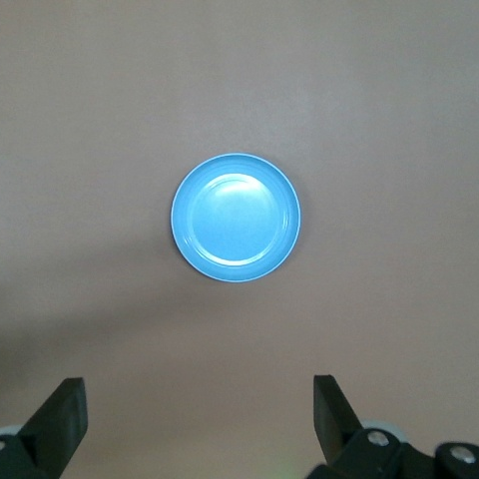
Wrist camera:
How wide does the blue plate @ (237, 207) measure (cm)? 19.6 cm
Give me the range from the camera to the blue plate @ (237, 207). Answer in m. 0.601 m
